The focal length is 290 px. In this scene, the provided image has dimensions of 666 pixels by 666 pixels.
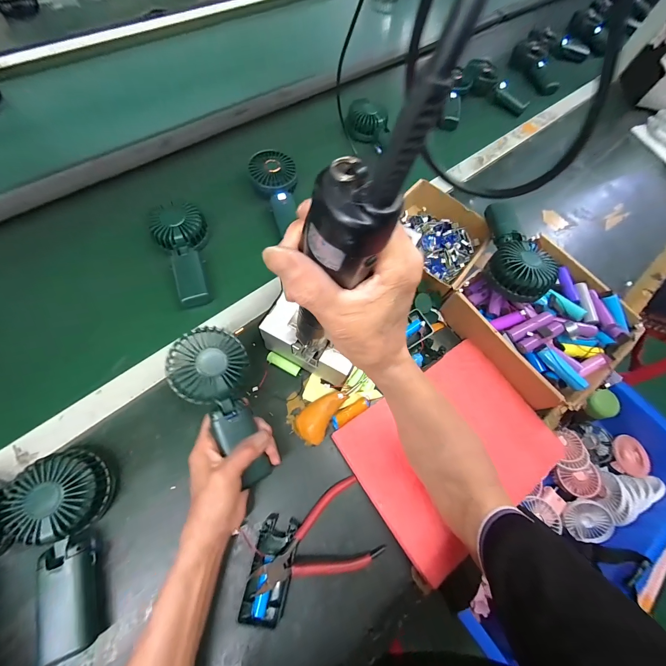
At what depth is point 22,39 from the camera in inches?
25.64

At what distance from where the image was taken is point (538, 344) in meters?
0.402

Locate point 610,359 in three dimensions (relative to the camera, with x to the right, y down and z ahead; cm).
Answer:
(37.2, 3.6, 39.2)

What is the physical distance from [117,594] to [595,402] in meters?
0.878

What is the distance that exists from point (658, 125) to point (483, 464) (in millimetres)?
949

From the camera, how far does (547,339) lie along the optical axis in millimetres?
400

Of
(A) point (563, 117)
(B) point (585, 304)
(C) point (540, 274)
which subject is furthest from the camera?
(A) point (563, 117)

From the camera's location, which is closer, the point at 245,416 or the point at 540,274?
the point at 245,416

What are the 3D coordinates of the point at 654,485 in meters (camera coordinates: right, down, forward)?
(0.643, 0.305, 0.585)

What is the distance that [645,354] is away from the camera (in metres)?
1.036

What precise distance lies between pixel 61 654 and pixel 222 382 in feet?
0.919

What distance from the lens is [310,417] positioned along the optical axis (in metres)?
0.375

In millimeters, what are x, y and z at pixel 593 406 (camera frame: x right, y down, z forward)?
(577, 163, 648)

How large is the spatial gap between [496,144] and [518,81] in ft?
1.045

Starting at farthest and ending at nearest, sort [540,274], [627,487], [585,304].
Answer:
[627,487], [585,304], [540,274]

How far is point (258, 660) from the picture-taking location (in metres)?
0.299

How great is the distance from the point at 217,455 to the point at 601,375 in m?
0.496

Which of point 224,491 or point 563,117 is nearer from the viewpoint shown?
point 224,491

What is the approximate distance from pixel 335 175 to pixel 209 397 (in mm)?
278

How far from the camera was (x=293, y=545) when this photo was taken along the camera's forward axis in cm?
32.2

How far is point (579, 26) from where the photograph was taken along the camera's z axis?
90.2 centimetres

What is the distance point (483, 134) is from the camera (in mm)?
663

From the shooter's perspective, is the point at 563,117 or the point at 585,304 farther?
the point at 563,117
